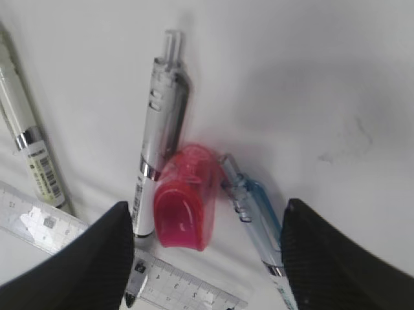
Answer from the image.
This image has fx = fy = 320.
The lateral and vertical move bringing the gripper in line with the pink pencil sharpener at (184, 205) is 0.007 m to the left and 0.006 m up.
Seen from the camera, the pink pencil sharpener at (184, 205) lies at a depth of 0.113 m.
